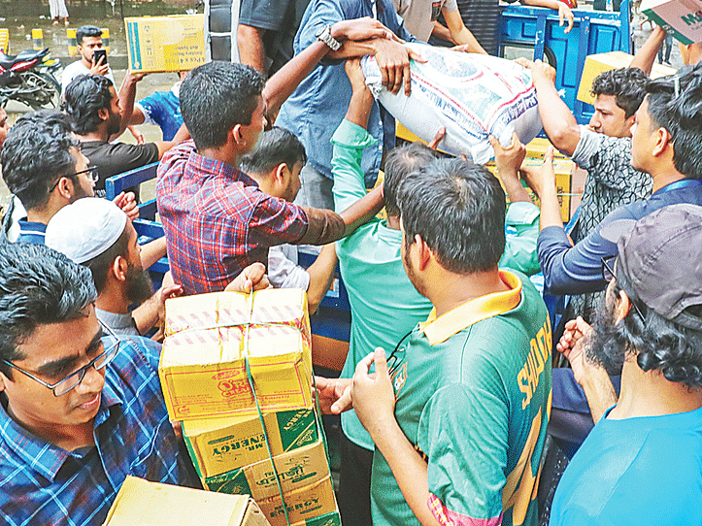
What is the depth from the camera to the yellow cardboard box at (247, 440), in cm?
150.2
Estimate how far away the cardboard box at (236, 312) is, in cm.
156.0
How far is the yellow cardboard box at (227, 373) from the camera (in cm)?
144.1
